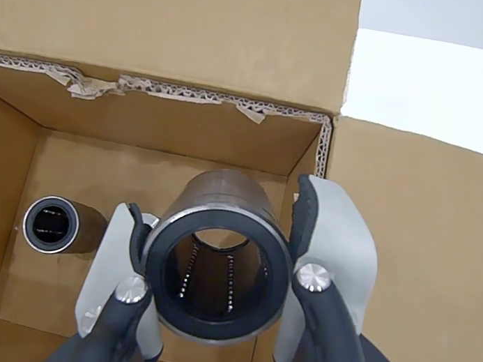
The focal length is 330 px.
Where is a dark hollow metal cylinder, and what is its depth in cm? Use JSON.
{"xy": [56, 225], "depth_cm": 32.1}
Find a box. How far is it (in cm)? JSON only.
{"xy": [109, 49], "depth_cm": 21.5}
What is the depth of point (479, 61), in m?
0.38
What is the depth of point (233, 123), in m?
0.25
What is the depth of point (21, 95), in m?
0.28
